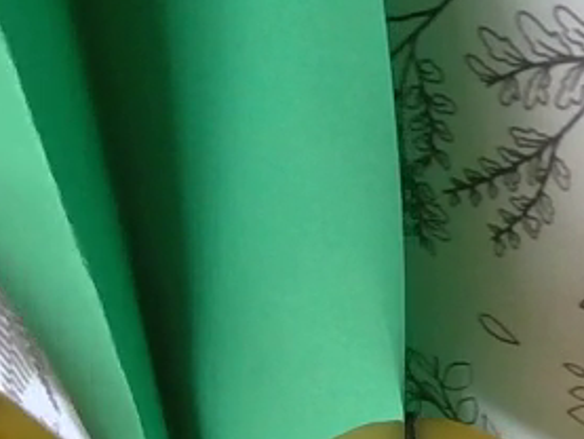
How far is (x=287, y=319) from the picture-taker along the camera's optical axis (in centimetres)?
12.1

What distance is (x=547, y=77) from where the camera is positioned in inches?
3.08

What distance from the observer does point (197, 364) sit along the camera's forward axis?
14.5 centimetres

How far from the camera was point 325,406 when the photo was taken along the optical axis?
12.3 cm

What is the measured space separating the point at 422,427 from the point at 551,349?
1.7 cm

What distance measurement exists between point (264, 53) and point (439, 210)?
0.029 metres

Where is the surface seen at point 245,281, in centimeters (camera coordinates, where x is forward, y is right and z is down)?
(12.5, -0.6, 0.9)

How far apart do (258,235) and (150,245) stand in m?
0.029

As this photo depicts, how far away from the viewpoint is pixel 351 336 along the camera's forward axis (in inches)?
4.44

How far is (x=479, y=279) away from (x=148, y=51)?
0.058 meters

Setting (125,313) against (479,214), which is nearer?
(479,214)

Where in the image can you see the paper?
(226, 64)

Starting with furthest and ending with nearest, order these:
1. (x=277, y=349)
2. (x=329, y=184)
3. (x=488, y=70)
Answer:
1. (x=277, y=349)
2. (x=329, y=184)
3. (x=488, y=70)

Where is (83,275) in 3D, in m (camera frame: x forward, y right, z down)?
(0.130, -0.031, 0.008)

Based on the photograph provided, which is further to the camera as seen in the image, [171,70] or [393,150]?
[171,70]

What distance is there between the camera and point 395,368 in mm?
109

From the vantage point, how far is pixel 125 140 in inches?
5.27

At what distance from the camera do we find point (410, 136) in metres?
0.096
